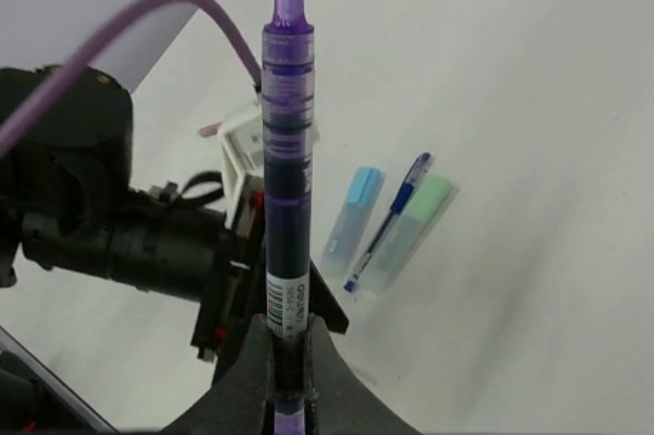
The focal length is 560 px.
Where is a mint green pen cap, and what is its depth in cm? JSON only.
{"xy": [419, 224], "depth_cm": 47.8}
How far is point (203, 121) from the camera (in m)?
0.726
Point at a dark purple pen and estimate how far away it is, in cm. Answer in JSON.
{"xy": [286, 180], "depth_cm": 10.7}
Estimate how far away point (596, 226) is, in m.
0.412
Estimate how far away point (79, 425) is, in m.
0.542
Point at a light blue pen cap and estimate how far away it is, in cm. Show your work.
Pixel: (354, 216)
Endpoints: (330, 276), (373, 167)
Apparent size = √((373 - 330)² + (276 - 167)²) = 117 px
Physical size ≈ 11.3 cm
Depth = focal length × physical size / apparent size = 560 × 11.3 / 117 = 54.1 cm
